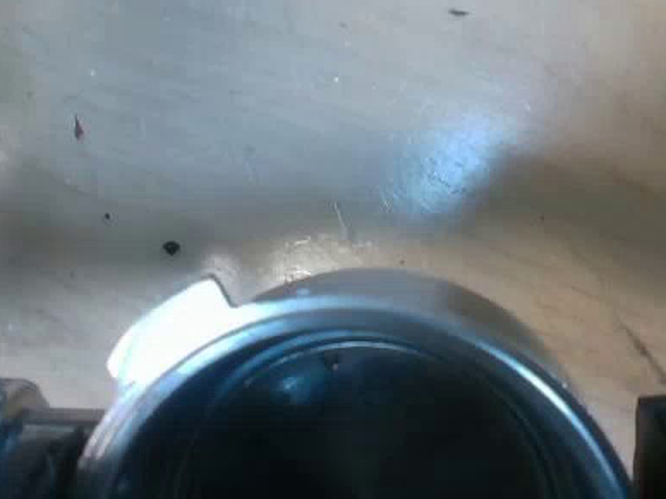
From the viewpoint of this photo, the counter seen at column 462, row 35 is 248 millimetres away.
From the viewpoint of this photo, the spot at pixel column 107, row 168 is 276 millimetres away.
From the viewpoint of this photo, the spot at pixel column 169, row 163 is 271 millimetres away.
